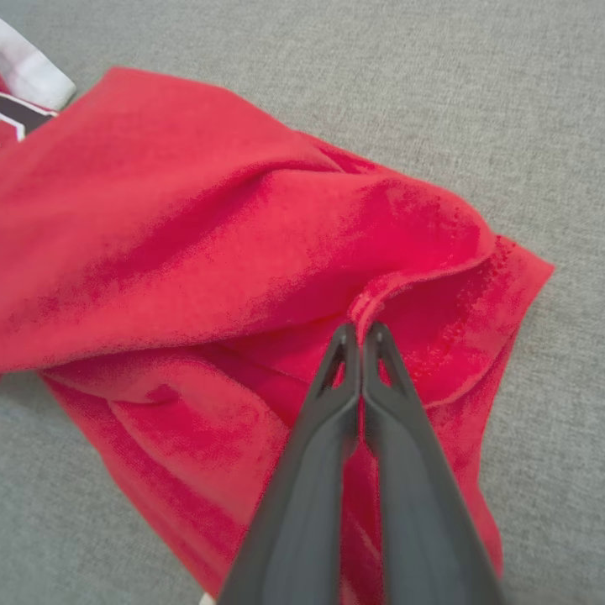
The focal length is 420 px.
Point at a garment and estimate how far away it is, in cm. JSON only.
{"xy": [139, 253], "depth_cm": 10.0}
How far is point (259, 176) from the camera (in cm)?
10.8
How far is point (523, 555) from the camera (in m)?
0.11
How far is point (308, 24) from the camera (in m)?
0.21
